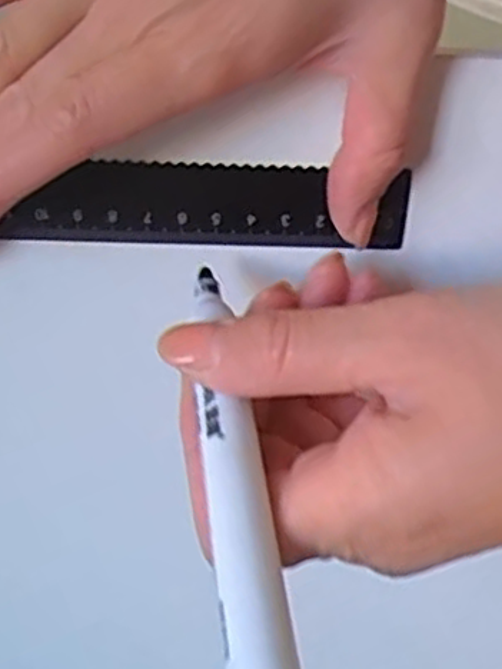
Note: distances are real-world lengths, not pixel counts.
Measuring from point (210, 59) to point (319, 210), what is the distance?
6.4cm

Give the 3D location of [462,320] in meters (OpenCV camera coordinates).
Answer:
(0.043, -0.003, 0.176)

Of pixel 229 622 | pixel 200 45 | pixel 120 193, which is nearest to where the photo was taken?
pixel 229 622

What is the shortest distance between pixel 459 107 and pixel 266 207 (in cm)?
6.0

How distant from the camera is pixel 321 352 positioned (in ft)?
0.609

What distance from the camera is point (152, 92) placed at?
0.647ft

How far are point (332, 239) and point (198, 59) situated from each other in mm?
74

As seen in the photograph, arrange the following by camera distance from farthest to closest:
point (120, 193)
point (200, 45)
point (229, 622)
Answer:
point (120, 193) > point (200, 45) > point (229, 622)

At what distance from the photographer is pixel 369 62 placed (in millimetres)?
211

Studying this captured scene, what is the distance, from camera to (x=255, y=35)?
19.7 centimetres

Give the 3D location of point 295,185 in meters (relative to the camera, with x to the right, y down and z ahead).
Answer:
(0.013, -0.043, 0.242)

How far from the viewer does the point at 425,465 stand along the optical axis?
0.173 metres

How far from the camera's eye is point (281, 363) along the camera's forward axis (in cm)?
19.0

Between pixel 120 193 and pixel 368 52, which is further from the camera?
pixel 120 193

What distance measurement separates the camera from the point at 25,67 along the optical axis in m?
0.209

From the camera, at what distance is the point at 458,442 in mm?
172

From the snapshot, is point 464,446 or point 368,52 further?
point 368,52

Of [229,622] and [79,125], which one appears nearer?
[229,622]

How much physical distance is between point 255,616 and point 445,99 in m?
0.144

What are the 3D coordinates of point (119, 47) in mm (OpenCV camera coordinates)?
(-32, -69, 201)

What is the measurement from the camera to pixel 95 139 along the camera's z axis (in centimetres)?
20.1
